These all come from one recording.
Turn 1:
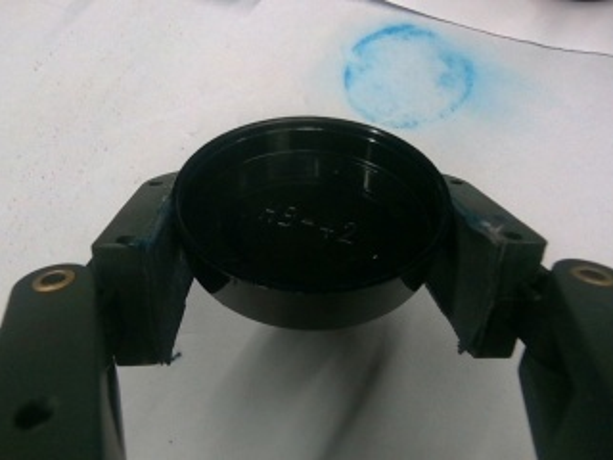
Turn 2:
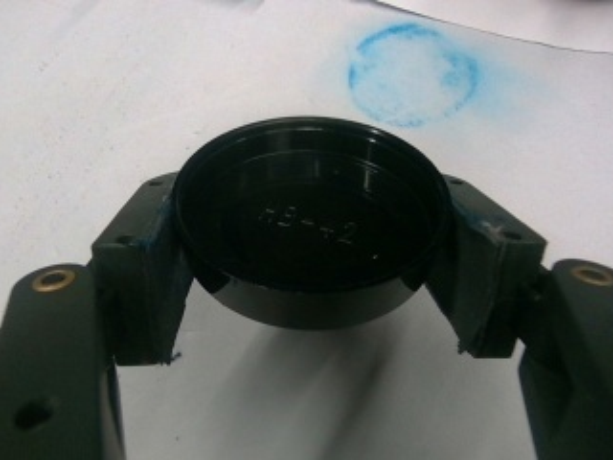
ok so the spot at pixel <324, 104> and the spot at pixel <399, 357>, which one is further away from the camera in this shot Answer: The spot at pixel <324, 104> sits farther back.
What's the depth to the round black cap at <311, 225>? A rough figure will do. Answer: Estimated at 10 centimetres.
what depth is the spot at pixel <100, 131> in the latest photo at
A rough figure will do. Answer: Approximately 17 centimetres.
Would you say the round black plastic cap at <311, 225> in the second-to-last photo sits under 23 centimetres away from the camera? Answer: Yes.
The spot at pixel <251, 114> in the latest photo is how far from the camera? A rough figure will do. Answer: It's about 16 centimetres away.
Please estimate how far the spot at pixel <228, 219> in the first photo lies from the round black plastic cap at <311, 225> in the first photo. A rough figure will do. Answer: ~2 centimetres
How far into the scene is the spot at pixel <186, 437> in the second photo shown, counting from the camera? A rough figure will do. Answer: Approximately 12 centimetres.
